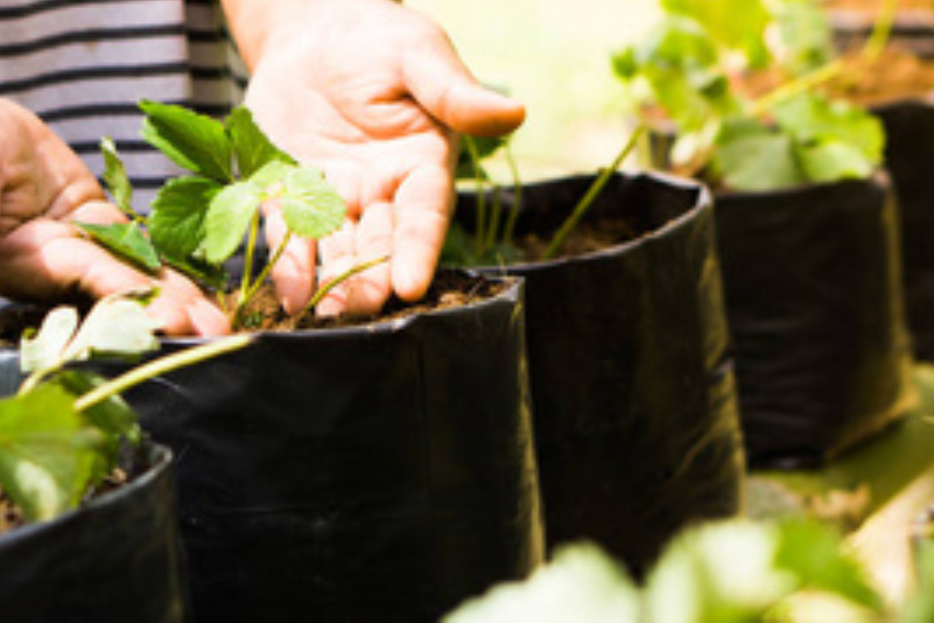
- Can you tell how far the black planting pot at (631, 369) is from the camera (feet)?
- 4.1 ft.
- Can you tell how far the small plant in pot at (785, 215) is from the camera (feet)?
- 5.1 ft.
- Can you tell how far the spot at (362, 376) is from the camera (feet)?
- 3.4 ft.
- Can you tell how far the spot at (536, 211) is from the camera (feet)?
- 4.7 ft.
